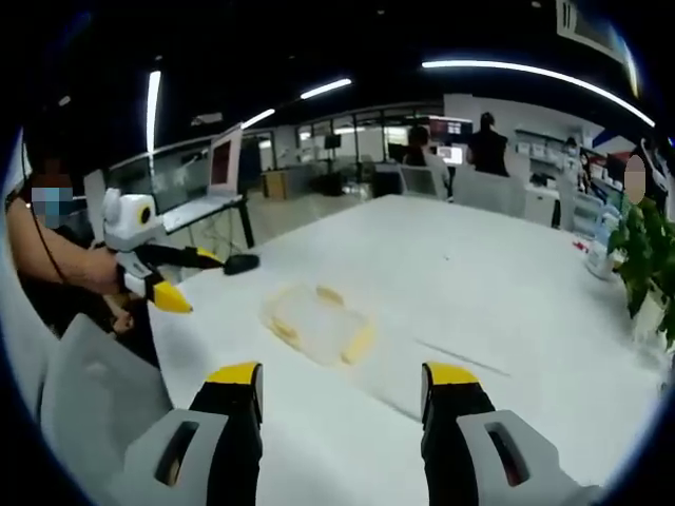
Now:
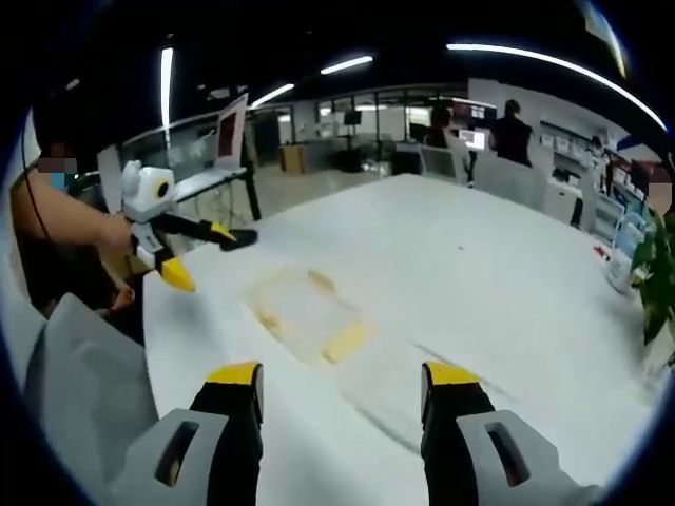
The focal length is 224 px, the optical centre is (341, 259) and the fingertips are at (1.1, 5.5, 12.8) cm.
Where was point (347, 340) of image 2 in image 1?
[359, 343]
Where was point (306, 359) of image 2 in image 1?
[323, 363]
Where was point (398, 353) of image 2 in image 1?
[405, 350]
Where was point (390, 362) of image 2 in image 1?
[399, 358]
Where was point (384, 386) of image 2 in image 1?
[397, 378]
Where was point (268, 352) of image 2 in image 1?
[288, 360]
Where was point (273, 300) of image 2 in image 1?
[289, 315]
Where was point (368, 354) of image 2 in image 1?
[379, 354]
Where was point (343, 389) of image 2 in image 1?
[360, 385]
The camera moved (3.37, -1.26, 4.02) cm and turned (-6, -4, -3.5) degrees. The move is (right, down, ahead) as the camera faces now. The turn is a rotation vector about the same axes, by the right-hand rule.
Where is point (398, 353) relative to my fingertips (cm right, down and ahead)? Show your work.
In image 1: (405, 350)
Lens distortion: small
Corrected for the turn = (405, 350) rotated by (6, 4, 3.5) degrees = (415, 329)
Parallax in y = 329 - 353 = -24 px
Pixels from centre = 329 - 259 = 70 px
Depth = (focal length × move down - pixels from centre × move ahead) / parallax = (224 × (-1.26) - 70 × 4.02) / (-24) = (-282.24 - 281.4) / (-24) = -563.64 / (-24) = 23.5 cm
Right of the camera ≈ 6.5 cm
Down from the camera ≈ 10.9 cm
From the fingertips = (right, down, depth) - fingertips = (6.5, 10.9, 23.5) - (1.1, 5.5, 12.8) = (5.4, 5.4, 10.7) cm
Between the fingers? no
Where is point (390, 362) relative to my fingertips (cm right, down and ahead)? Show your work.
In image 1: (399, 358)
Lens distortion: small
Corrected for the turn = (399, 358) rotated by (6, 4, 3.5) degrees = (408, 336)
Parallax in y = 336 - 362 = -26 px
Pixels from centre = 336 - 259 = 77 px
Depth = (focal length × move down - pixels from centre × move ahead) / parallax = (224 × (-1.26) - 77 × 4.02) / (-26) = (-282.24 - 309.54) / (-26) = -591.78 / (-26) = 22.8 cm
Right of the camera ≈ 5.5 cm
Down from the camera ≈ 11.6 cm
From the fingertips = (right, down, depth) - fingertips = (5.5, 11.6, 22.8) - (1.1, 5.5, 12.8) = (4.4, 6.1, 10.0) cm
Between the fingers? no
